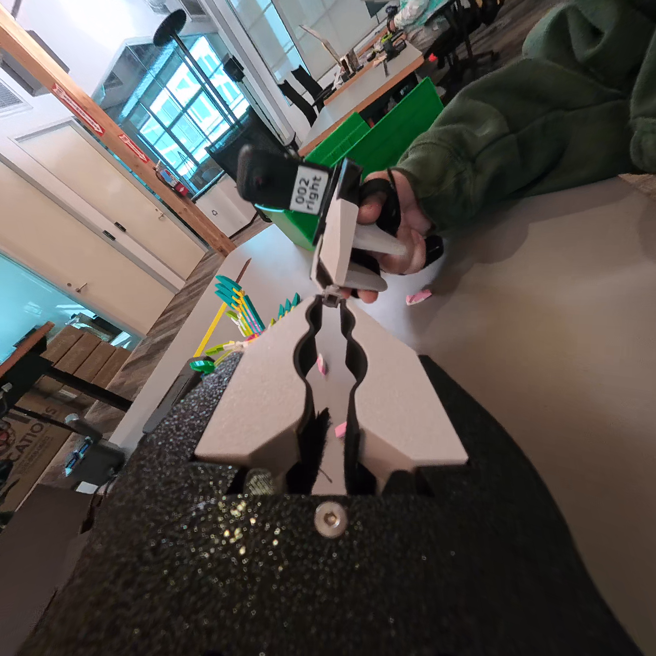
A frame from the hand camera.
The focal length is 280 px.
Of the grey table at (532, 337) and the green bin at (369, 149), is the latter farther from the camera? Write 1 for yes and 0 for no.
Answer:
1
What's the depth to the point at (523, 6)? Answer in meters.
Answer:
It's 2.976m away.
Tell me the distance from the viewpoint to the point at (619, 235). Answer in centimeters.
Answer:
About 19.8cm.
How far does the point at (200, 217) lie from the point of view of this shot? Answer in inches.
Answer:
136.1in, roughly.
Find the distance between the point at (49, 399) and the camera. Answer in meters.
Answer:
Looks like 3.021m.
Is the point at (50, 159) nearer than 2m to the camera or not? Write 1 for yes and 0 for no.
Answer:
0
